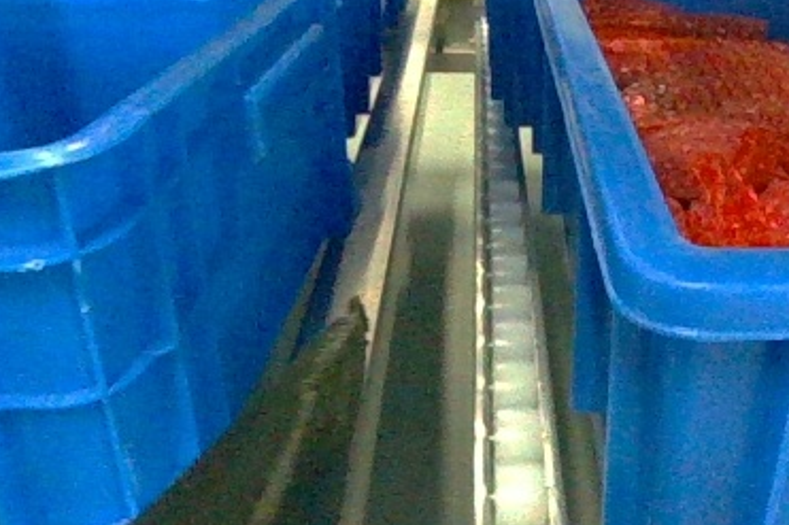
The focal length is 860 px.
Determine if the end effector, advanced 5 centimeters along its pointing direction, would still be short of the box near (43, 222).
Yes
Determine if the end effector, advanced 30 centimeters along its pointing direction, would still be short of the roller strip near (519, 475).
No
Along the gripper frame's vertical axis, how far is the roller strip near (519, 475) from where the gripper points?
Down 23.5 centimeters
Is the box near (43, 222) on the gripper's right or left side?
Left
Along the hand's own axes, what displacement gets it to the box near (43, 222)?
Left 12.8 centimeters, down 5.8 centimeters and forward 10.7 centimeters
